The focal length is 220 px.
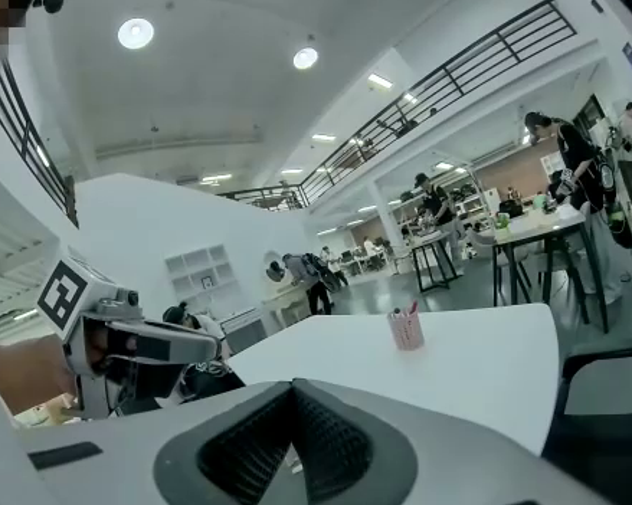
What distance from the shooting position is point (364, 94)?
5923 millimetres

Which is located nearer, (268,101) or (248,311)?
(248,311)

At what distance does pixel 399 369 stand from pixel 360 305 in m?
3.648

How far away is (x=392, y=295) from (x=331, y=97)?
17.945ft

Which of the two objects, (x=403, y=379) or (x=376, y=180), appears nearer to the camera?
(x=403, y=379)

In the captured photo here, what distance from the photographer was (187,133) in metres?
5.283

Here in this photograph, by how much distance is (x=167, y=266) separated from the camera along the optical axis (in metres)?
2.710

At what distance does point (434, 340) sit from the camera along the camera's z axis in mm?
551

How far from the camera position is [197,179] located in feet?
23.698

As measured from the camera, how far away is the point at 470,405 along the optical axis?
286 millimetres

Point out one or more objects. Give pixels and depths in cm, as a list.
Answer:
- red-tipped stick (413, 310): 57.6 cm

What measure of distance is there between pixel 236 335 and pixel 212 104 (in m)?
5.706

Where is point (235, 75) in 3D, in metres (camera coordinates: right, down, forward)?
(-1.812, -4.303, 4.249)

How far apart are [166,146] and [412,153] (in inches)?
255.87

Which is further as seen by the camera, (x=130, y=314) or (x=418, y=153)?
(x=418, y=153)

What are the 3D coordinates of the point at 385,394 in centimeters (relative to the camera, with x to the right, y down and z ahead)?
(15.6, 30.4, 40.7)

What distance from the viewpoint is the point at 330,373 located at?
578 millimetres

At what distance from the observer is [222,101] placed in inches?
190.72
